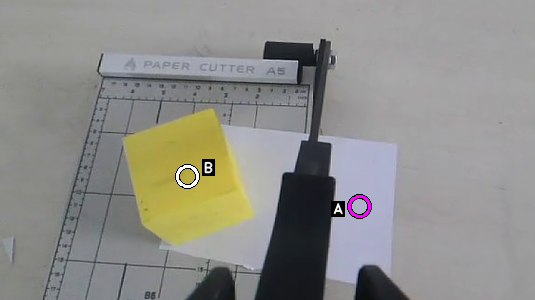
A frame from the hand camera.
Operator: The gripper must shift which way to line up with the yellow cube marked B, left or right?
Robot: left
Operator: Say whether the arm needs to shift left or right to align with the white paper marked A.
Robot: right
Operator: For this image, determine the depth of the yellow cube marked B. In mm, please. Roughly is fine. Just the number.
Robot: 277
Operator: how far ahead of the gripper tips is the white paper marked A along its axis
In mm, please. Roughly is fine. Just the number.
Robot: 200
